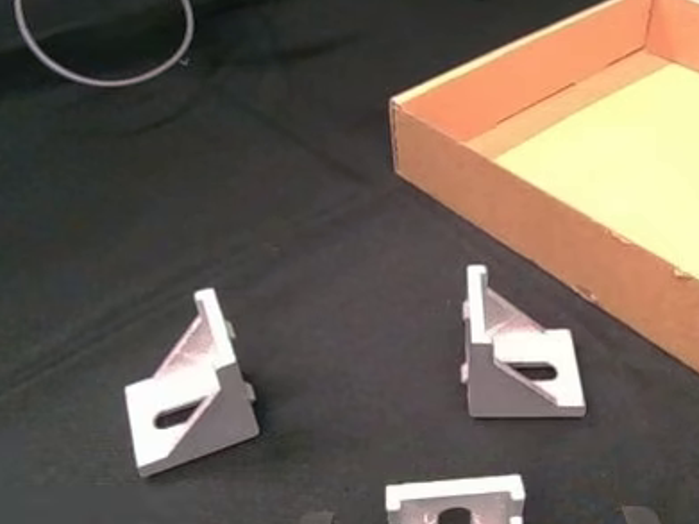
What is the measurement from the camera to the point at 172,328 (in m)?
0.283

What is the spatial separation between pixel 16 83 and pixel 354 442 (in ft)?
1.089

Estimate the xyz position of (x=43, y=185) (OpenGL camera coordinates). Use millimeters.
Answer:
(-149, 37, -362)

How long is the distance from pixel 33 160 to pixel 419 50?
0.750 ft

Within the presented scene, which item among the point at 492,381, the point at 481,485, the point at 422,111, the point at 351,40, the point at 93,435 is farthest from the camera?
the point at 351,40

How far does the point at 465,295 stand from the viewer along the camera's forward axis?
0.282 m

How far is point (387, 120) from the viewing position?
1.260 ft

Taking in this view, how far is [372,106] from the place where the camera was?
39.6 centimetres

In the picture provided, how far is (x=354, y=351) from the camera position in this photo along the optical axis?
265 mm

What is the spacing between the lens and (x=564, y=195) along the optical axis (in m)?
0.321

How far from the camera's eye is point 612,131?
0.357 meters

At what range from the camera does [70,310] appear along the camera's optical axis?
29.6 cm

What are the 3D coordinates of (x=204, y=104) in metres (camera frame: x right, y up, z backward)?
(-0.080, 0.088, -0.410)

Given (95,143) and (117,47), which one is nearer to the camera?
(95,143)

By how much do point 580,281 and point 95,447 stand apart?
18.6 cm

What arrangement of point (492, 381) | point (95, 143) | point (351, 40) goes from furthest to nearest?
point (351, 40) > point (95, 143) > point (492, 381)

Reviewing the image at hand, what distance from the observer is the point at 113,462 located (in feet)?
0.786

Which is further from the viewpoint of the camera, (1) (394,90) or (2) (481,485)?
(1) (394,90)

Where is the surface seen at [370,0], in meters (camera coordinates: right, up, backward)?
(0.016, 0.183, -0.501)

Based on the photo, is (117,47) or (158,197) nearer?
(158,197)

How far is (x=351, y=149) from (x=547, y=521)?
0.217 m

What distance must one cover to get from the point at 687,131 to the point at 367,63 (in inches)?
7.51

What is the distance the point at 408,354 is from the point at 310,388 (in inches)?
1.51
